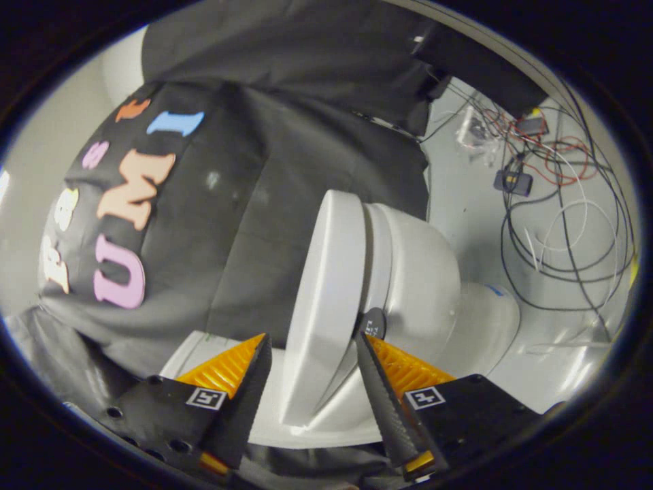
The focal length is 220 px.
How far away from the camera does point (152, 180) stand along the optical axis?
64.3 centimetres

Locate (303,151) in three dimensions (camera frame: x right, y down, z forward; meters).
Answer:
(-0.089, -0.431, 0.820)

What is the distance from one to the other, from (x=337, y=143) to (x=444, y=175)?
0.45 m

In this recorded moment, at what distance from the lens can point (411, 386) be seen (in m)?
0.08

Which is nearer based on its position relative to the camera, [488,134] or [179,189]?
[488,134]

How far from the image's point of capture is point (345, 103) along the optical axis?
3.019 ft

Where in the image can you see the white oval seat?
(380, 262)

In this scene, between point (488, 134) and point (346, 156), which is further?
point (346, 156)

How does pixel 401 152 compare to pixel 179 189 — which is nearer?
pixel 179 189

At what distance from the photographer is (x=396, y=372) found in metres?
0.09

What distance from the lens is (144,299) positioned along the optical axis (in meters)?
0.61

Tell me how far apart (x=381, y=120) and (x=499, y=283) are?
103.0 centimetres

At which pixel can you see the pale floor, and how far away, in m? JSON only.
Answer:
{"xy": [472, 211], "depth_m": 0.560}

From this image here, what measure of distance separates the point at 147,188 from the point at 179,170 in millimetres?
153

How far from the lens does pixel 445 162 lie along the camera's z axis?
76.0 centimetres

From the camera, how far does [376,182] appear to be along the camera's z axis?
2.699 ft

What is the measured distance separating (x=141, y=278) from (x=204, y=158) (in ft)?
1.93

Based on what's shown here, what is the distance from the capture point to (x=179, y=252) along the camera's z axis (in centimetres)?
67.0

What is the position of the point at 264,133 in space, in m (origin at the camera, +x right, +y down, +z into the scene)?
(-0.257, -0.548, 0.816)

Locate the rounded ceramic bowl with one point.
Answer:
[424, 286]
